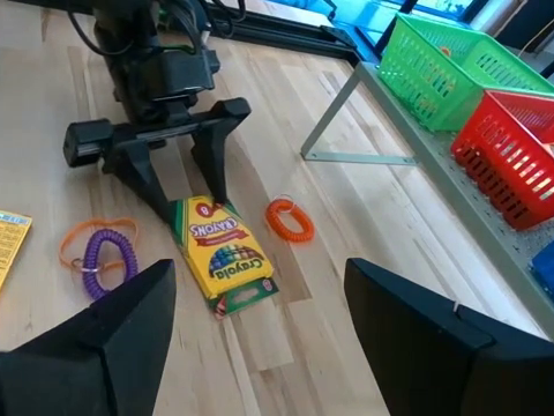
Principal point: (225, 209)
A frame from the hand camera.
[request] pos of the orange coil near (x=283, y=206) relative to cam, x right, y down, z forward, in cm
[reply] (5.3, 0.1, 40.4)
